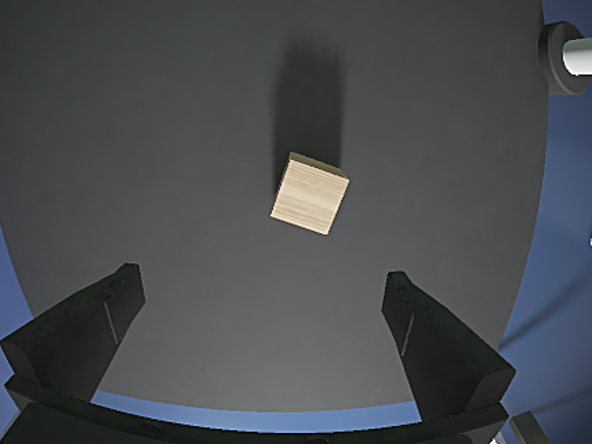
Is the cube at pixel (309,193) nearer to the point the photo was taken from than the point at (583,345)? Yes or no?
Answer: Yes.
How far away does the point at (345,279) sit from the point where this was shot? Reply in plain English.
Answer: The camera is separated from the point at (345,279) by 13 inches.
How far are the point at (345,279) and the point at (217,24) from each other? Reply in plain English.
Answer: In the real scene, the point at (345,279) and the point at (217,24) are separated by 11 inches, point to point.
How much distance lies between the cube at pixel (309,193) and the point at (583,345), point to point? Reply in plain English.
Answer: The distance separating the cube at pixel (309,193) and the point at (583,345) is roughly 90 inches.
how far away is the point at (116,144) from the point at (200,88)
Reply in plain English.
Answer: The real-world distance between the point at (200,88) and the point at (116,144) is approximately 4 inches.
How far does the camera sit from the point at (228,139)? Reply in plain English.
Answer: The point at (228,139) has a depth from the camera of 11 inches.
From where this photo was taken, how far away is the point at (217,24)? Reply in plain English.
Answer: The point at (217,24) is at a depth of 10 inches.
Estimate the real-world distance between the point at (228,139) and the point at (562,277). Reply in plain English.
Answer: The 3D distance between the point at (228,139) and the point at (562,277) comes to 63 inches.
